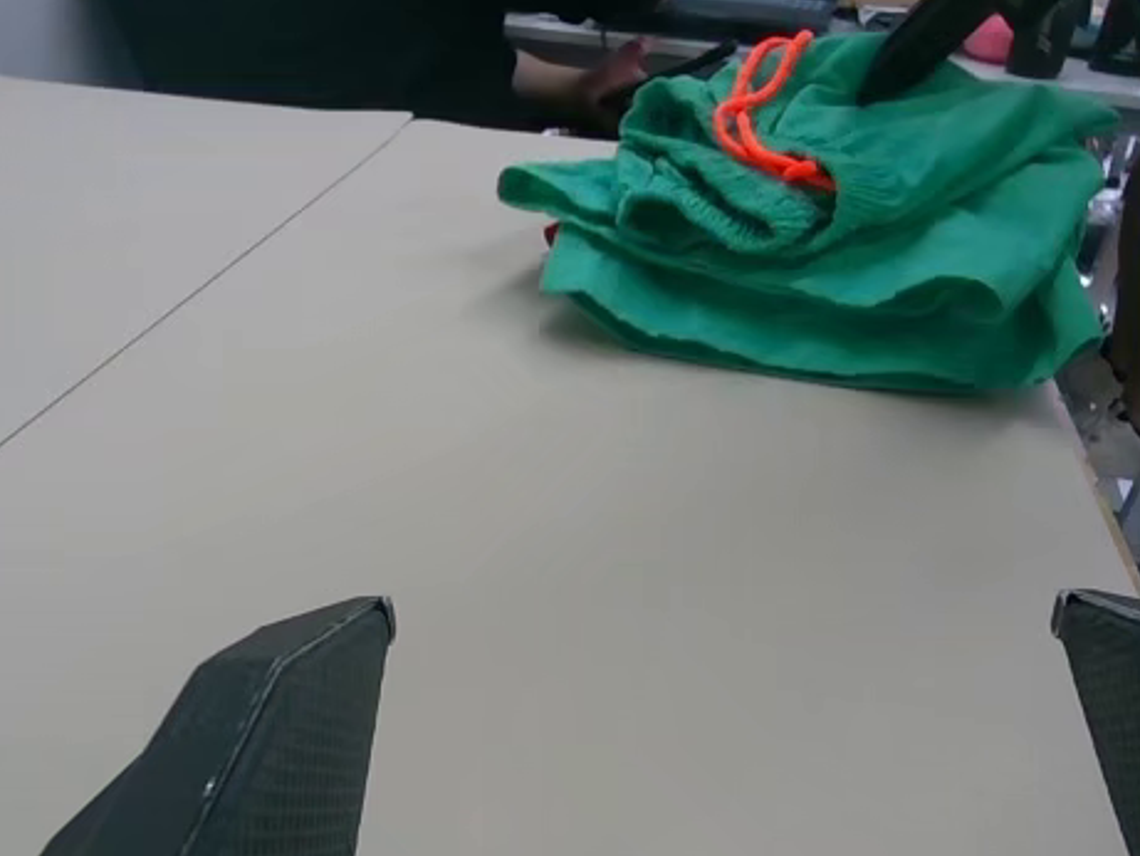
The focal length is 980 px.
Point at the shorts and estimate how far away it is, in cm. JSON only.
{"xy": [817, 228], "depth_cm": 40.7}
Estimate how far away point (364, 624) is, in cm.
9.3
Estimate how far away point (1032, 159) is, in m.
0.431
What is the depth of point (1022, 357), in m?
0.400
